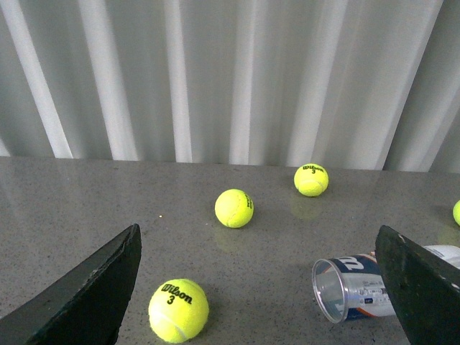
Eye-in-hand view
How far away from the viewer does the tennis ball located at [233, 208] sit? Use centimetres.
47.5
What's the minimum gripper opening that fits around the tennis ball located at [233, 208]? Use centimetres.
6.5
Tell me the distance between the camera and the can located at [348, 287]. Use centimetres.
31.6
